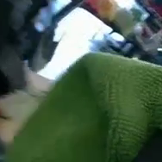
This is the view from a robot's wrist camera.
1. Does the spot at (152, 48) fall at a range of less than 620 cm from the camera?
Yes
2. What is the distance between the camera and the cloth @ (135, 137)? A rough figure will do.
Approx. 9 cm
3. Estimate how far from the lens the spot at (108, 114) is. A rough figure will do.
Approx. 10 cm
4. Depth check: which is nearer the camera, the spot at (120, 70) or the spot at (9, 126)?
The spot at (120, 70)
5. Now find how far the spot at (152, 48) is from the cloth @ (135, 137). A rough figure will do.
Approx. 262 cm
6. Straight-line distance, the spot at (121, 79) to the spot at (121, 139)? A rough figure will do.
Approx. 2 cm
